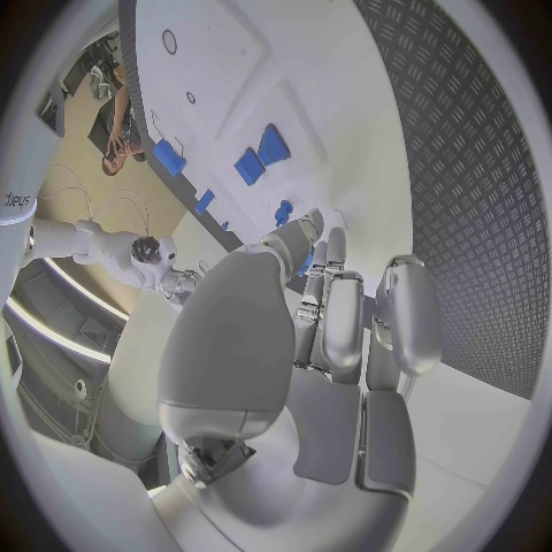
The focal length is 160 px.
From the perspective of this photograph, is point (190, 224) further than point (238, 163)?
Yes

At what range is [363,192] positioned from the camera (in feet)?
0.322

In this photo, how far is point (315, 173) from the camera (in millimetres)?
112

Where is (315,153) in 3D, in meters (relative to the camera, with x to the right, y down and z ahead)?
(0.025, -0.067, 0.092)

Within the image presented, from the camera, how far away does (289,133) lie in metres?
0.089

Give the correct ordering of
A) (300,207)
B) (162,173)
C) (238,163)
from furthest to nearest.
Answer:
(162,173) → (300,207) → (238,163)

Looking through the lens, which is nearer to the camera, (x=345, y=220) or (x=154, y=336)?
(x=345, y=220)

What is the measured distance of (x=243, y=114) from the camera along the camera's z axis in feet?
0.309

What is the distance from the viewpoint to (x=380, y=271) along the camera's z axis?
15.0 centimetres

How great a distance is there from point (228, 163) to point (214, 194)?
0.094 m

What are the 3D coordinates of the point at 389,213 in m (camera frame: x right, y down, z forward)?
(0.082, -0.038, 0.096)

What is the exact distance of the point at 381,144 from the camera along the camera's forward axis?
2.54 inches

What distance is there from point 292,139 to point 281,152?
0.036 feet

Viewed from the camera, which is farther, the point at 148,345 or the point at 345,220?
the point at 148,345

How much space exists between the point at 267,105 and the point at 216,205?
0.730 feet

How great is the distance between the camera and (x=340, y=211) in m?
0.127

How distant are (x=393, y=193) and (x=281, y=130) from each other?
8.4 centimetres

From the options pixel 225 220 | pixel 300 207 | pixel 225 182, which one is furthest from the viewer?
pixel 225 220

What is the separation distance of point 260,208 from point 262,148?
11.6 cm

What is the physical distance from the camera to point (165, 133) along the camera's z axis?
0.152 m

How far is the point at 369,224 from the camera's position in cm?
11.7

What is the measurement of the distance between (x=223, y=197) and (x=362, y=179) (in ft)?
0.680

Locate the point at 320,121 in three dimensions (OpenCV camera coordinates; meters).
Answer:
(0.025, -0.077, 0.076)
